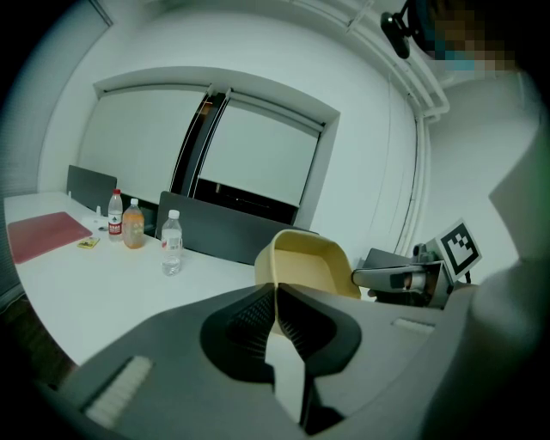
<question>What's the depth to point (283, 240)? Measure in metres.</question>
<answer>0.170 m</answer>
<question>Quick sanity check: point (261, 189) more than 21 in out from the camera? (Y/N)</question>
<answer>Y</answer>
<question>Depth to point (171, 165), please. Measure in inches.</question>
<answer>25.3 in</answer>
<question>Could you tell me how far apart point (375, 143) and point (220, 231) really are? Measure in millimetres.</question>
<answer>1192 mm</answer>
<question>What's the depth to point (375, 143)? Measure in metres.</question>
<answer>0.741 m</answer>
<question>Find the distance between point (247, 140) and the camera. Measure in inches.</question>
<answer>29.7 in</answer>
